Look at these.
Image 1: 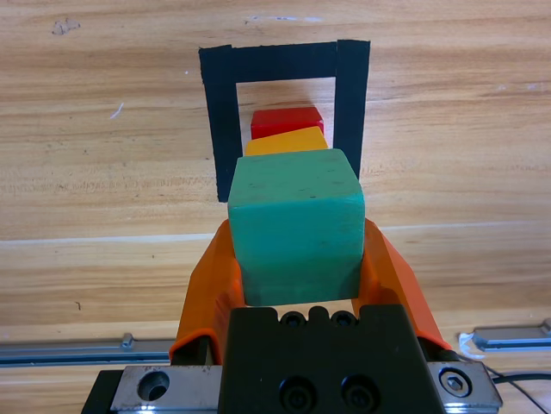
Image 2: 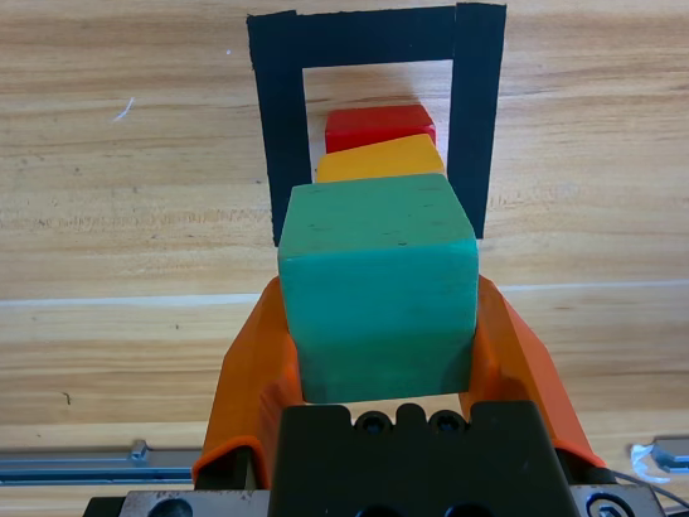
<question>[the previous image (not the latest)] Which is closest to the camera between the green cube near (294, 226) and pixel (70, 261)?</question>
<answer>the green cube near (294, 226)</answer>
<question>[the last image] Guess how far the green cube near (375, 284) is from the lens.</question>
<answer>4.3 in</answer>
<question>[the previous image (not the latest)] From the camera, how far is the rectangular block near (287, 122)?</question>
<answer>7.4 in</answer>
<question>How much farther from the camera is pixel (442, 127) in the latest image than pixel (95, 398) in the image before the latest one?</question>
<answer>5.7 in</answer>
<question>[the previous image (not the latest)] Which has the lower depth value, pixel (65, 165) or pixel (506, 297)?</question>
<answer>pixel (65, 165)</answer>
